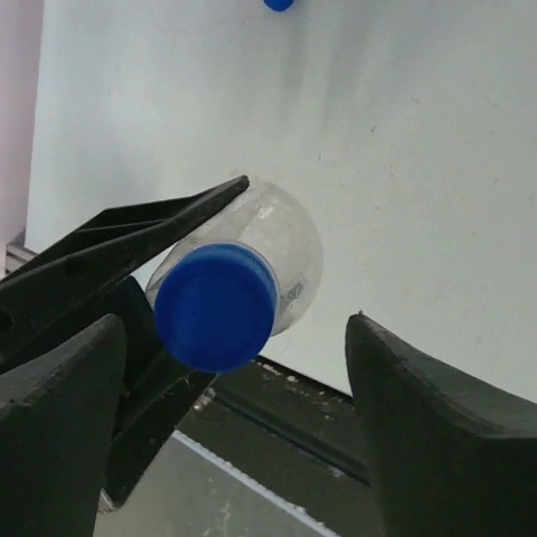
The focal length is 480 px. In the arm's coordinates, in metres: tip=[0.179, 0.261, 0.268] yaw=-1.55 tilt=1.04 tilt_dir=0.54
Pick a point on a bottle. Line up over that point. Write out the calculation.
Bottle: at (237, 276)
Spot straight below the gripper: (469, 281)
Gap right in the image ≈ 0.025 m (as if seen from straight overhead; perspective puts the point's pixel left of the landing spot)
Gap up in the image ≈ 0.017 m
Image right, in the arm's axes = (cos(yaw), sin(yaw)) = (cos(-1.55), sin(-1.55)) = (0.021, -1.000)
Image up, in the arm's axes = (-sin(yaw), cos(yaw)) = (1.000, 0.021)
Move = gap right × image right + gap up × image up = 0.025 × (0.021, -1.000) + 0.017 × (1.000, 0.021) = (0.018, -0.025) m
New position = tip + move = (0.179, 0.261) + (0.018, -0.025) = (0.197, 0.236) m
Length of the move = √(0.018² + (-0.025)²) = 0.031 m
Lined up before the move (within 0.02 m)? 0.031 ≥ 0.02, so no
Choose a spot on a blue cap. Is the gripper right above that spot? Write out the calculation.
Blue cap: at (217, 297)
Spot straight below the gripper: (469, 281)
Gap right in the image ≈ 0.020 m (as if seen from straight overhead; perspective puts the point's pixel left of the landing spot)
Gap up in the image ≈ 0.013 m (as if seen from straight overhead; perspective puts the point's pixel below the landing spot)
Image right, in the arm's axes = (cos(yaw), sin(yaw)) = (cos(-1.55), sin(-1.55)) = (0.021, -1.000)
Image up, in the arm's axes = (-sin(yaw), cos(yaw)) = (1.000, 0.021)
Move = gap right × image right + gap up × image up = 0.020 × (0.021, -1.000) + 0.013 × (1.000, 0.021) = (0.013, -0.020) m
New position = tip + move = (0.179, 0.261) + (0.013, -0.020) = (0.192, 0.241) m
Length of the move = √(0.013² + (-0.020)²) = 0.024 m
Lined up (within 0.02 m)? 0.024 ≥ 0.02, so no
